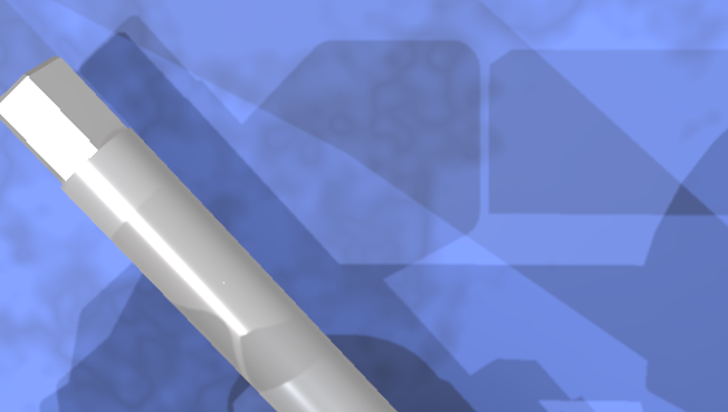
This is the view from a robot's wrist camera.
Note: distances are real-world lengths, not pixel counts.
Between the spot at <657, 305> and the spot at <236, 305>, how far is it?
Answer:
4.9 centimeters.
Between the spot at <620, 127> and the spot at <659, 199>, how far is it?
Answer:
0.9 centimeters.
Between the spot at <87, 291> and the spot at <659, 256>, how far is it?
Answer:
6.8 centimeters.
